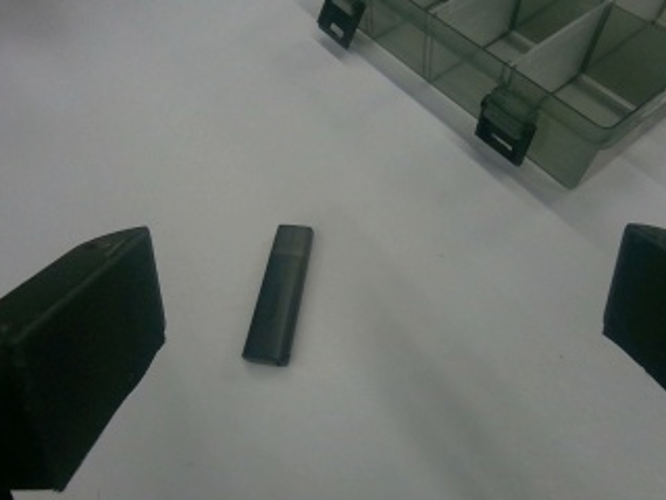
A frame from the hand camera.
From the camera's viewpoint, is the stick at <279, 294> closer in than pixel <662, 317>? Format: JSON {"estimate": false}
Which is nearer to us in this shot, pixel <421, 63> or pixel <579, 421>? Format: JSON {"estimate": "pixel <579, 421>"}
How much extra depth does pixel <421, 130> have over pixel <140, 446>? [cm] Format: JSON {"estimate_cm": 6}
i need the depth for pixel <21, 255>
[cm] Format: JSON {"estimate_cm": 22}
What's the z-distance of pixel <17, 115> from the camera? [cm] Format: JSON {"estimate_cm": 27}
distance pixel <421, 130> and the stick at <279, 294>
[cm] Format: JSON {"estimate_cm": 11}
